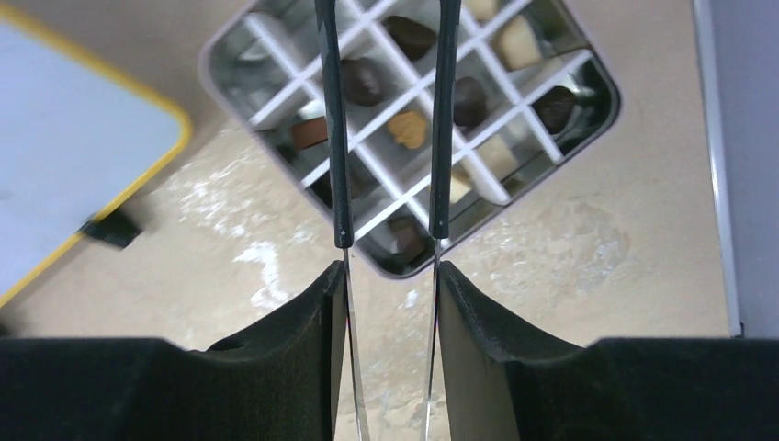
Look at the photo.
Identify whether the tray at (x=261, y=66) is left or right of the gripper in the image.
Answer: left
What is the forward (approach-axis) distance from the jaw tips to the tray? Give it in mm. Number only.
Answer: 134
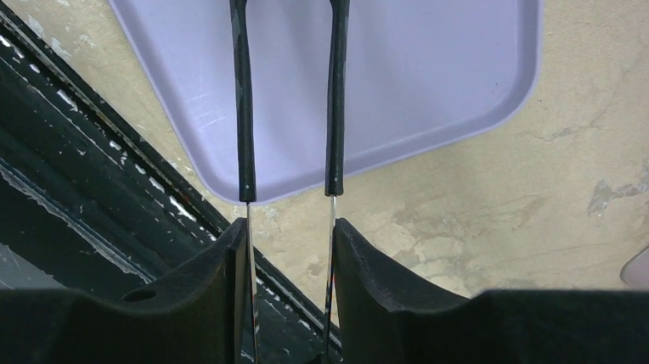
Identify whether the tray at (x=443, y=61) is left or right of the gripper in the image.
Answer: right
What is the forward (approach-axis) distance from the jaw tips to the tray? Give it in mm. Number only.
Answer: 118
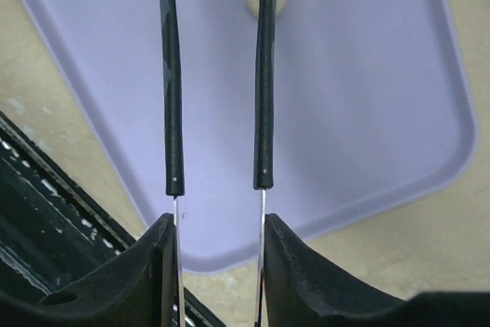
Identify whether the tray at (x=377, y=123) is left or right of the gripper in the image.
Answer: right
What is the forward (approach-axis) distance from the jaw tips to the tray? Give it in mm. Number only.
Answer: 107
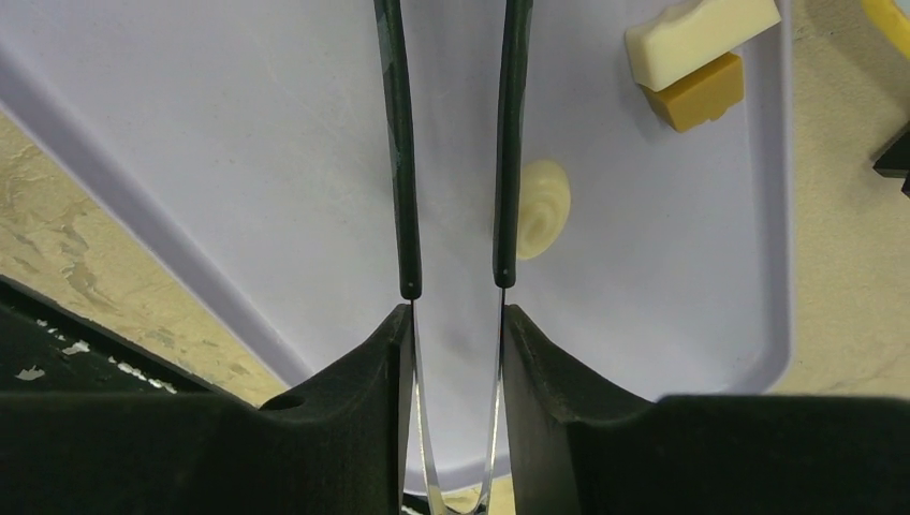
Identify whether the tray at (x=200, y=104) is left or right of the gripper in the image.
Answer: left
What is the forward (approach-axis) distance from the jaw tips to the tray? Give it in mm. Number only.
Answer: 51
